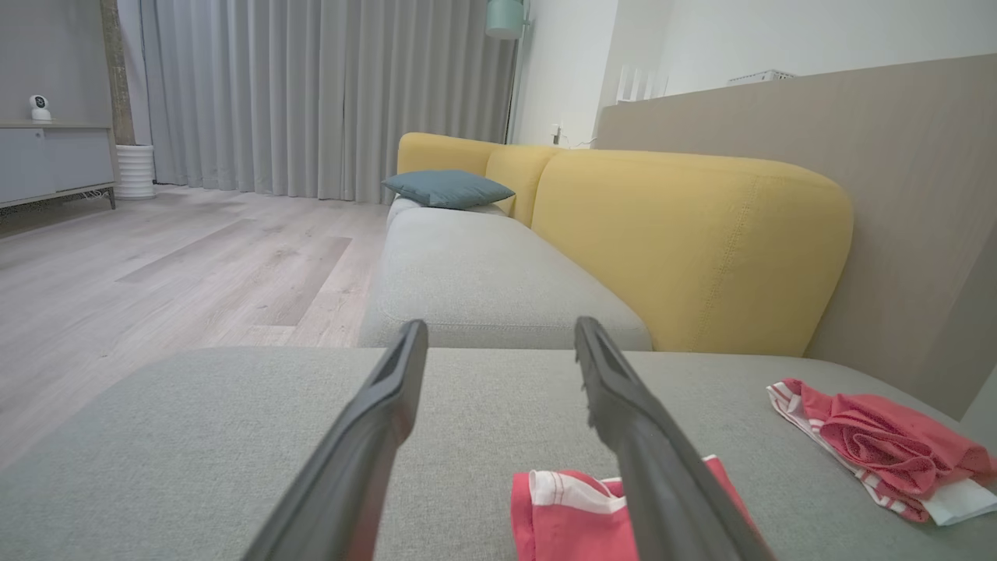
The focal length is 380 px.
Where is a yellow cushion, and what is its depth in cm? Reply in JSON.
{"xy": [707, 234], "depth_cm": 69.5}
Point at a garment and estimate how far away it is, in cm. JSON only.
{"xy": [569, 511], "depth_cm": 21.3}
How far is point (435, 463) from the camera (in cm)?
30.1
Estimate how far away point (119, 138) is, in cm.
242.4
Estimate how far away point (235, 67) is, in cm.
298.4
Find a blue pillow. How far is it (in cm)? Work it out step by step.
Pixel: (458, 189)
Opposite edges: (390, 189), (509, 189)
Span in the image = 509 - 390 = 119 px
Real span: about 57.5 cm
Depth = focal length * real span / span in the image = 380 * 57.5 / 119 = 183.6 cm
